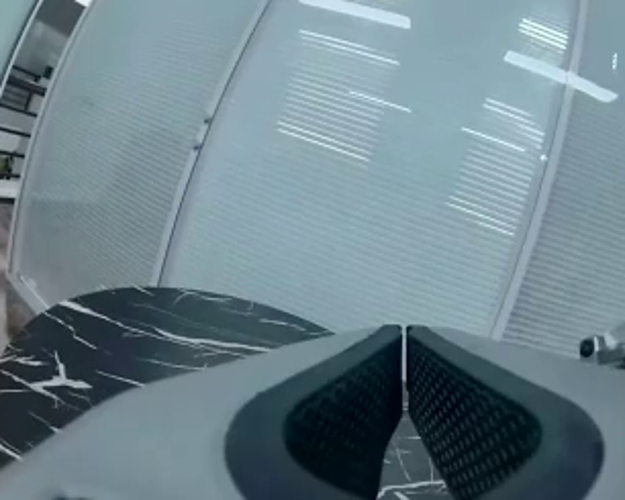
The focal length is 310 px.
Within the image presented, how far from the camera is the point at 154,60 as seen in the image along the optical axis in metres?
1.072

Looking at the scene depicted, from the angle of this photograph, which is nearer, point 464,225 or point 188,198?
point 464,225

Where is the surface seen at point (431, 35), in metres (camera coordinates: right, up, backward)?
(0.353, 0.679, -0.769)

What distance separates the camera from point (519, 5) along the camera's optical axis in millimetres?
656

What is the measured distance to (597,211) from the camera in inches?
26.39

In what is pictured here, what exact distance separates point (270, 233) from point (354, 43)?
0.672 m

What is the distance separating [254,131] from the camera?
979 millimetres

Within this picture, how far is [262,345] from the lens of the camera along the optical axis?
0.752m

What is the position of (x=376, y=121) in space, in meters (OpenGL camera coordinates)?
(0.183, 0.385, -0.857)

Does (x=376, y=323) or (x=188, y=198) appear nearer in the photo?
(x=376, y=323)

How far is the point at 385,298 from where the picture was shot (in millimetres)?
903

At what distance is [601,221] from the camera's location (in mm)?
669

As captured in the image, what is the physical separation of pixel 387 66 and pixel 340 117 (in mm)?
225

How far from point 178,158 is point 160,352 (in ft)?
2.289

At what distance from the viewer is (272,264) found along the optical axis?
39.36 inches

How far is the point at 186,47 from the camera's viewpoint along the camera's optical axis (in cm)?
102.3

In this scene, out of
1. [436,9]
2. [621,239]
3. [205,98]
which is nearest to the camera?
[621,239]

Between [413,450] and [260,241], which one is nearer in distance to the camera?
[413,450]

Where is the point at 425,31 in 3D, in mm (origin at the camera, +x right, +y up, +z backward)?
(334, 696, -774)

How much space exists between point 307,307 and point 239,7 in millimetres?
1088

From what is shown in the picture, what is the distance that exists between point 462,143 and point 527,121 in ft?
0.744

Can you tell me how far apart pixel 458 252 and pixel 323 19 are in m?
0.894

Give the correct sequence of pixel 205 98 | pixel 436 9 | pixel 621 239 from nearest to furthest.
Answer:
1. pixel 621 239
2. pixel 436 9
3. pixel 205 98
